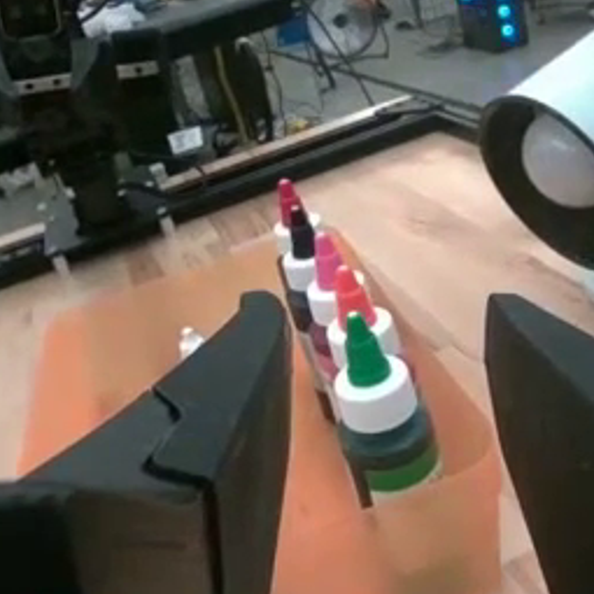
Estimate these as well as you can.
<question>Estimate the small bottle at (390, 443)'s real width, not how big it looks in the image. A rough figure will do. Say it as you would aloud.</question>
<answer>Three centimetres</answer>
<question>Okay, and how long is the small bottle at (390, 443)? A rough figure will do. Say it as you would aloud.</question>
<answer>Six centimetres</answer>
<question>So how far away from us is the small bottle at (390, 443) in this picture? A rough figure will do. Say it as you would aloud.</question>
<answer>Twenty-six centimetres</answer>
